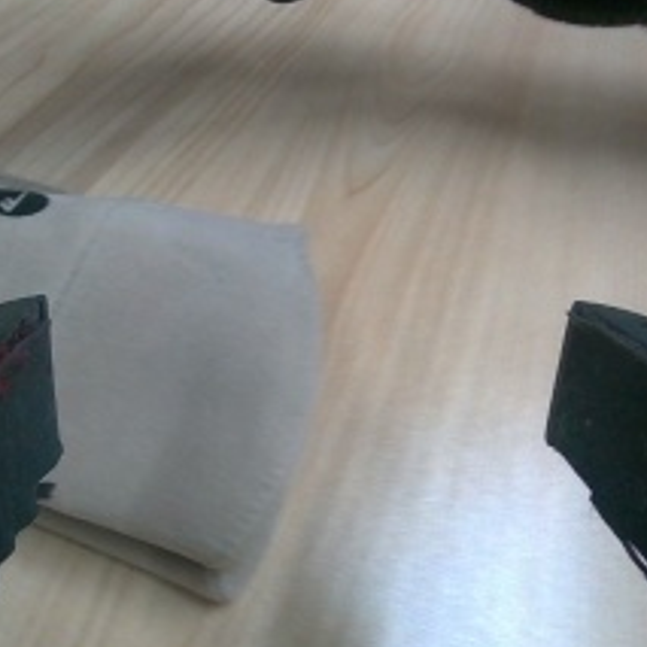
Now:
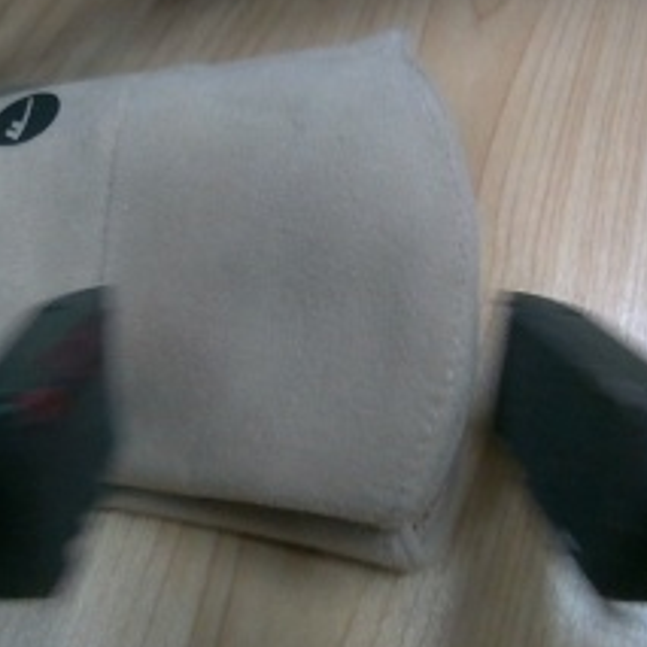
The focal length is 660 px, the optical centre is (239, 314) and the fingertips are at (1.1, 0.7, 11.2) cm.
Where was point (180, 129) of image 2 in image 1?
[138, 252]
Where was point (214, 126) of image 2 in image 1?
[161, 258]
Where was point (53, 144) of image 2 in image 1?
[38, 229]
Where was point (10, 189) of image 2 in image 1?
out of view
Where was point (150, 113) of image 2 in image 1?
[119, 233]
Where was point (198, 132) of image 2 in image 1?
[150, 258]
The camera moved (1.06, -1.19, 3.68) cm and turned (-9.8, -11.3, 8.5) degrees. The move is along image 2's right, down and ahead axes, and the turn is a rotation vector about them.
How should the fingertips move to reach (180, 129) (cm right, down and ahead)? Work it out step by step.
Match in image 1: (138, 252)
Lens distortion: small
With the camera's turn undone = (138, 252) rotated by (9.8, 11.3, -8.5) degrees = (251, 143)
Disparity in x = 251 - 180 = 71 px
Pixels from centre = 251 - 239 = 12 px
Depth = (focal length * move right - pixels from centre * move ahead) / disparity = (660 * 1.06 - 12 * 3.68) / 71 = (699.6 - 44.16) / 71 = 655.44 / 71 = 9.2 cm
Right of the camera = (x - centre x) * depth / focal length = (180 - 239) * 9.2 / 660 = -0.8 cm
Down from the camera = (y - centre y) * depth / focal length = (129 - 314) * 9.2 / 660 = -2.6 cm
Offset = (right, down, depth) - fingertips = (-0.8, -2.6, 9.2) - (1.1, 0.7, 11.2) = (-1.9, -3.3, -2.0) cm
Would the fingertips close on that exact spot? no
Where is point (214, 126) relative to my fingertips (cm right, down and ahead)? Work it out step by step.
Match in image 1: (161, 258)
Lens distortion: small
With the camera's turn undone = (161, 258) rotated by (9.8, 11.3, -8.5) degrees = (275, 145)
Disparity in x = 275 - 214 = 61 px
Pixels from centre = 275 - 239 = 36 px
Depth = (focal length * move right - pixels from centre * move ahead) / disparity = (660 * 1.06 - 36 * 3.68) / 61 = (699.6 - 132.48) / 61 = 567.12 / 61 = 9.3 cm
Right of the camera = (x - centre x) * depth / focal length = (214 - 239) * 9.3 / 660 = -0.4 cm
Down from the camera = (y - centre y) * depth / focal length = (126 - 314) * 9.3 / 660 = -2.6 cm
Offset = (right, down, depth) - fingertips = (-0.4, -2.6, 9.3) - (1.1, 0.7, 11.2) = (-1.5, -3.3, -1.9) cm
Would the fingertips close on that exact spot? no
